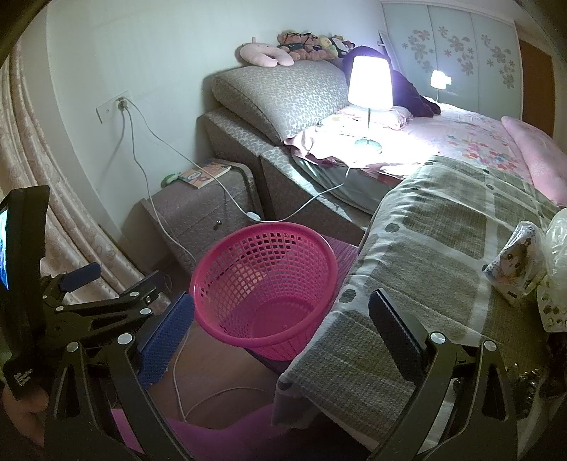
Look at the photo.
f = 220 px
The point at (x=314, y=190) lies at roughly 81 cm from the camera.
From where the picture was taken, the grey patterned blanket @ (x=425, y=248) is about 19 cm away.
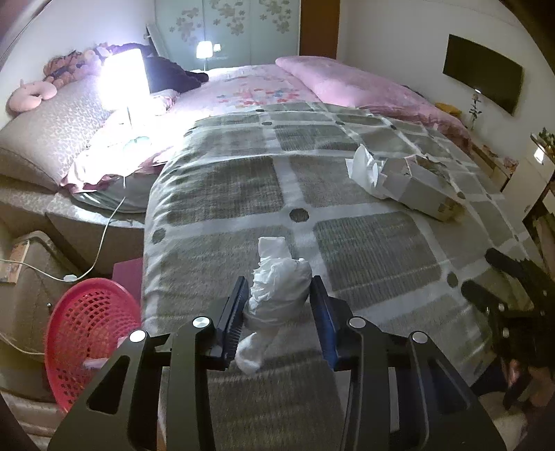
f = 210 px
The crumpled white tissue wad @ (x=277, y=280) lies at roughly 10 cm from the camera.
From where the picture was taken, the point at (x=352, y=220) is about 19 cm away.
